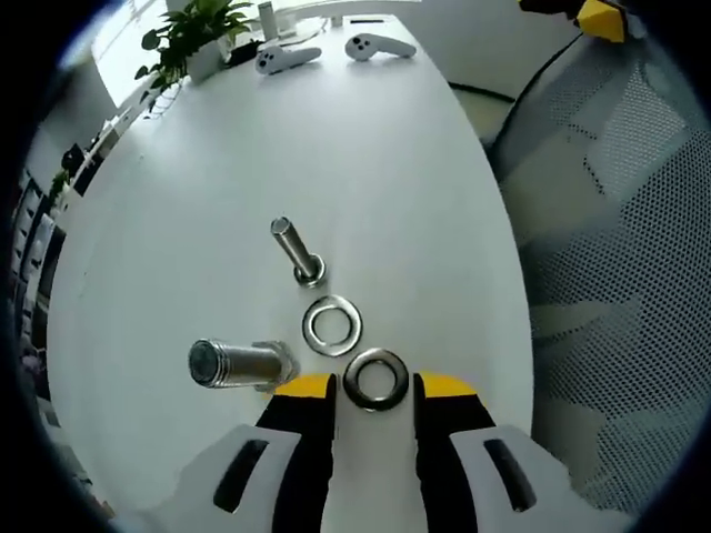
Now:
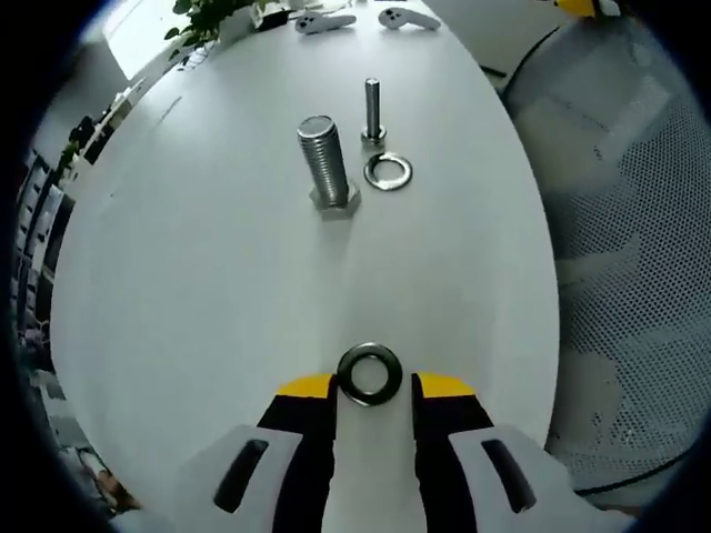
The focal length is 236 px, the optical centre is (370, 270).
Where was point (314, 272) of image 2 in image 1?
hidden
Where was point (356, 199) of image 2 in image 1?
[296, 364]
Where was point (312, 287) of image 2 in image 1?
hidden
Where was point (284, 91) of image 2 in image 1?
[228, 171]
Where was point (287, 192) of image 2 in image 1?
[228, 340]
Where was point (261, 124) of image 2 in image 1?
[201, 227]
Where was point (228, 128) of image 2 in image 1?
[173, 224]
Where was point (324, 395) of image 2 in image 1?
on the gripper
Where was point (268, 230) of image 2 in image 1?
hidden
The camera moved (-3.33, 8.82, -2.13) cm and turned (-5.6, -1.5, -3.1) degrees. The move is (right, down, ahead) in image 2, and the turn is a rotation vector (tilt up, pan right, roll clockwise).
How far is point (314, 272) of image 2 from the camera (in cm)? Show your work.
Match in image 1: hidden, so can't triangulate
Depth by eye ~ 14.6 cm
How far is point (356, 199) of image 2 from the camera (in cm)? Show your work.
Match in image 1: (296, 364)
Lens distortion: too large to triangulate
Depth by eye ~ 15.4 cm
